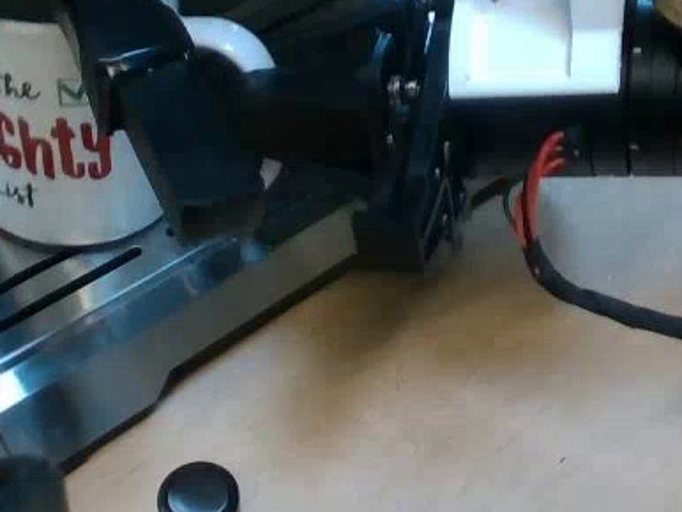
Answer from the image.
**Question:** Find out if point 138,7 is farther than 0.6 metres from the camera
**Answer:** no

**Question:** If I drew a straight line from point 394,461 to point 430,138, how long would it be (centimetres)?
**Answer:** 15.4 centimetres

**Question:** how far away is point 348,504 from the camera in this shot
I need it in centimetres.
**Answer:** 39.6 centimetres

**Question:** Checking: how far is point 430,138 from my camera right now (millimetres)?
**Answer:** 304 millimetres

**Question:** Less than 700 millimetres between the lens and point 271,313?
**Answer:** yes

